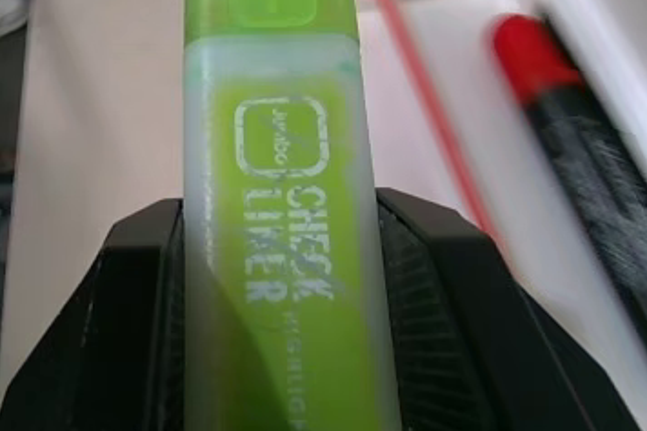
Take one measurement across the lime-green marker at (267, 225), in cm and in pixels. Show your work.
Physical span ≈ 2.4 cm
Opposite edges: (186, 225), (377, 225)
Apparent span = 377 − 186 = 191 px
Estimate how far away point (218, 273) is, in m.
0.085
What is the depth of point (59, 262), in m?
0.234
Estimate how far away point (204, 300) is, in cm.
8.5
